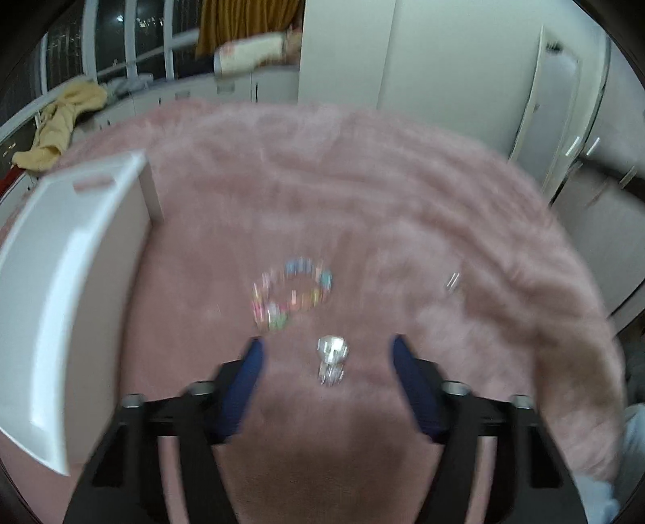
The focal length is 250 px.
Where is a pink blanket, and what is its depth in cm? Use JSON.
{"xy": [363, 182], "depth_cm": 33.2}
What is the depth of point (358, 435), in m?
0.15
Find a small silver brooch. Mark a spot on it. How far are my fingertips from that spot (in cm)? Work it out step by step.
Where the fingertips would meet: pixel (324, 342), depth ≈ 13.1 cm
Small silver brooch: pixel (331, 357), depth ≈ 18.8 cm
Ahead = object depth - fingertip depth = 18.8 - 13.1 = 5.7 cm
Right of the fingertips ≈ 0.5 cm
Down from the fingertips ≈ 2.8 cm
Distance = sqrt(ahead^2 + right^2 + down^2) = sqrt(5.7^2 + 0.5^2 + 2.8^2) = 6.4 cm
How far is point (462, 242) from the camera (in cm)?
27.9
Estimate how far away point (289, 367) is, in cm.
18.1
